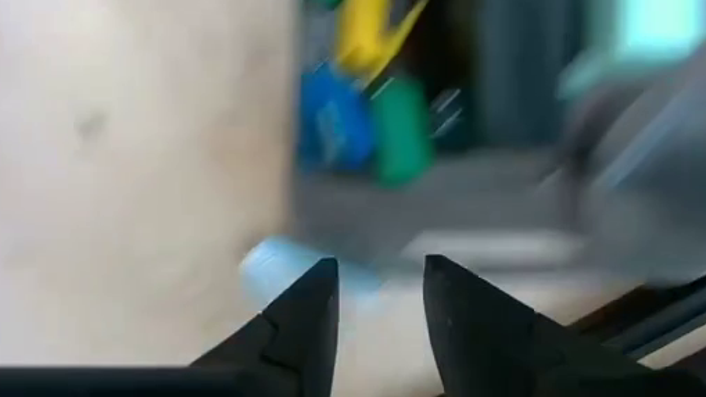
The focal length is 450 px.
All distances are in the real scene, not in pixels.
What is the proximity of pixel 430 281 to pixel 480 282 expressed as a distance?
1.3cm

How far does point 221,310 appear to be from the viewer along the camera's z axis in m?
0.199

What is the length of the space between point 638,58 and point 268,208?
0.144 metres

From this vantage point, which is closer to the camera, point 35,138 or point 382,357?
point 35,138

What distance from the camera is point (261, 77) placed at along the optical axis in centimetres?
18.3

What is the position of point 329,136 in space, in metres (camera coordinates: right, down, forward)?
(-0.009, -0.023, 0.168)

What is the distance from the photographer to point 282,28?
0.593 ft

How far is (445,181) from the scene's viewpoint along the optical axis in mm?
206

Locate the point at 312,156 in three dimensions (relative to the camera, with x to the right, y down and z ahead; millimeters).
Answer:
(-16, -17, 178)

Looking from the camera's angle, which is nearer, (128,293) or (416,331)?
(128,293)

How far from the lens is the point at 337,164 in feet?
0.573

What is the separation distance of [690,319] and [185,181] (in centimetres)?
26.0

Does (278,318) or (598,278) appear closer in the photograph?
(278,318)

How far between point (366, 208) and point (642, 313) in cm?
15.9

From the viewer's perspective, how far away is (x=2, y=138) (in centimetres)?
17.0

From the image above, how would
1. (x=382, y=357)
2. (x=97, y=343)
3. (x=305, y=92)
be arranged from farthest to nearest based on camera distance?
(x=382, y=357), (x=97, y=343), (x=305, y=92)

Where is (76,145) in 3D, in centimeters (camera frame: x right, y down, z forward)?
(-11.1, -2.1, 17.5)

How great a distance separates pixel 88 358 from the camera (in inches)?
7.60

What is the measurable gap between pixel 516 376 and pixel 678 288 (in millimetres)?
229

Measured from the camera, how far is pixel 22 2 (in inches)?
6.38

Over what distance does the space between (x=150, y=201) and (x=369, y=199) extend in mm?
94

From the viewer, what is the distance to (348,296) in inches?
8.24

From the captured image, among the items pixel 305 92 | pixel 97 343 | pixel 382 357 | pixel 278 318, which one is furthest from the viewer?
pixel 382 357
